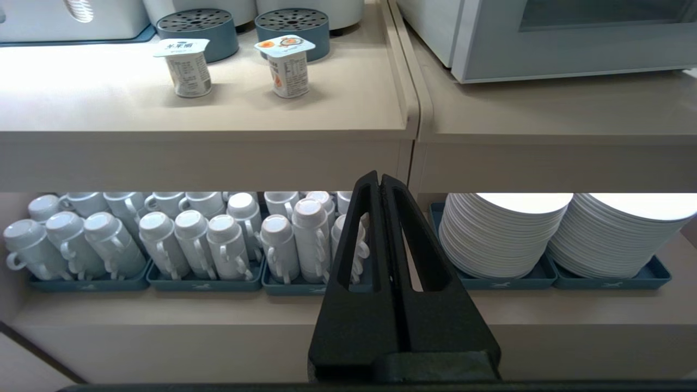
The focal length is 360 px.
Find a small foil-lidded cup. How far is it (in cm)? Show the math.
Position in the image: (284, 49)
Endpoints: (280, 36), (305, 93)
Size in pixels = √((305 − 280)² + (93 − 36)²) = 62 px
Actual size ≈ 7.9 cm
Distance = focal length × actual size / size in pixels = 360 × 7.9 / 62 = 45.9 cm
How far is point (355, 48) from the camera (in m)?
0.622
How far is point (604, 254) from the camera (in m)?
0.781
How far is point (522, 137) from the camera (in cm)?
42.6
